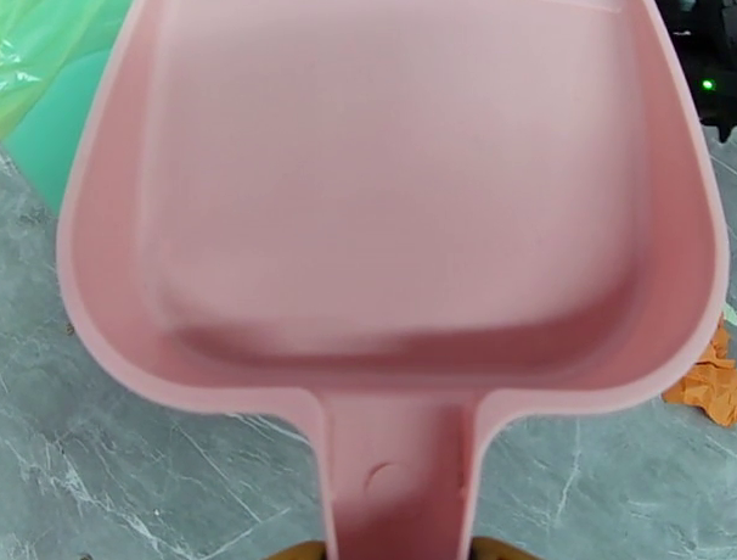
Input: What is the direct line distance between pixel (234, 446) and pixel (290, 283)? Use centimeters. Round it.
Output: Estimated: 22 centimeters.
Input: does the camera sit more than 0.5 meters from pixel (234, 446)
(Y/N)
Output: N.
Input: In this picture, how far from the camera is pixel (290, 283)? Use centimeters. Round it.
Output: Its depth is about 11 centimeters.
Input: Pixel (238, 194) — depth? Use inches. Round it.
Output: I'd estimate 4 inches.
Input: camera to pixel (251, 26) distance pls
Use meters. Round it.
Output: The depth is 0.12 meters.
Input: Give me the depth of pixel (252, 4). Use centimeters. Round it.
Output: Looks like 12 centimeters.
